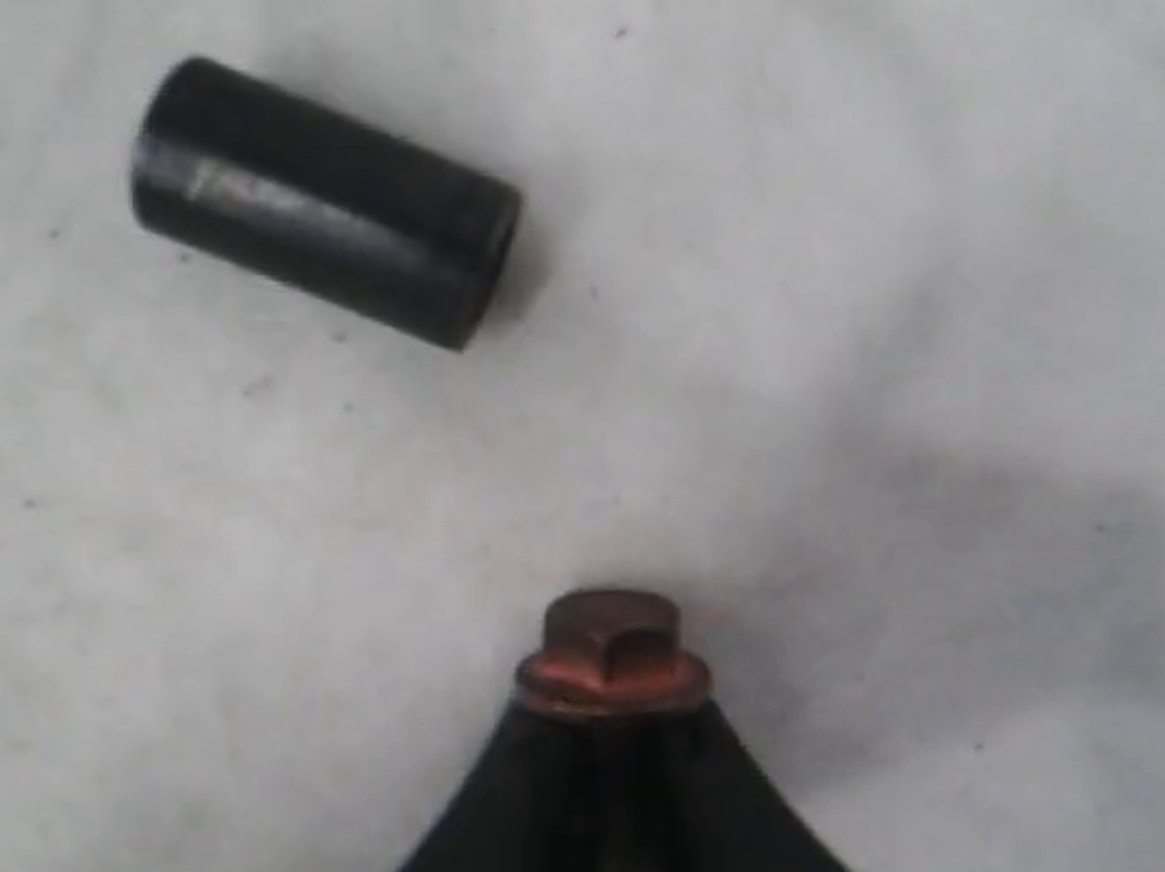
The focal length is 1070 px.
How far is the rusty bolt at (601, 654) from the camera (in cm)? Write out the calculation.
True size: about 1.6 cm
Opposite edges: (536, 654), (688, 654)
Apparent size = 688 - 536 = 152 px
Distance from the camera = focal length * true size / apparent size = 1070 * 1.6 / 152 = 11.3 cm
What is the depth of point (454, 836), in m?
0.086
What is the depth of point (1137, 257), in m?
0.116
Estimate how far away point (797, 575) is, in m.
0.118
